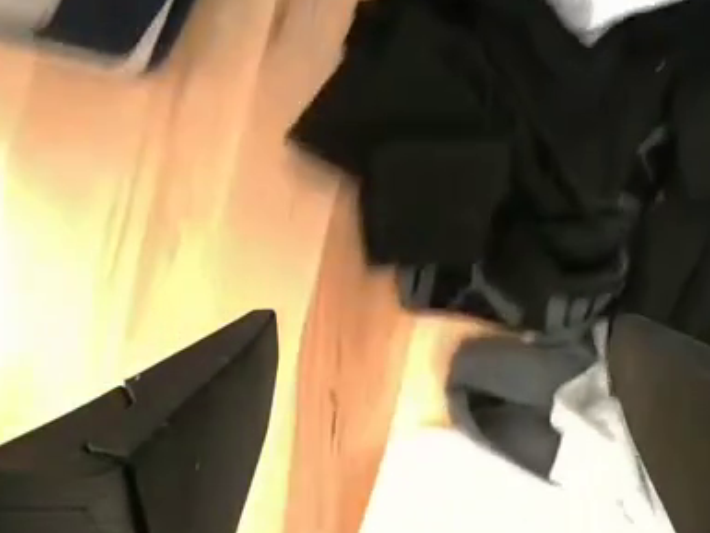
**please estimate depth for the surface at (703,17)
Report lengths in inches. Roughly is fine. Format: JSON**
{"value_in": 9}

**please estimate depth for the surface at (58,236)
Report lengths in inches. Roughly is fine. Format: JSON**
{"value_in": 10}

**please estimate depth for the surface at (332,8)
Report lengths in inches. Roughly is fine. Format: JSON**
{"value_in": 10}

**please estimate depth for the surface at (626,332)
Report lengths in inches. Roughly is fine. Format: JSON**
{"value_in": 4}

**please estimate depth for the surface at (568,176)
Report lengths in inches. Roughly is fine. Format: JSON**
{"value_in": 9}

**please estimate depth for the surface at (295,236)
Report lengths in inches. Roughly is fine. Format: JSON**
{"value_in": 10}

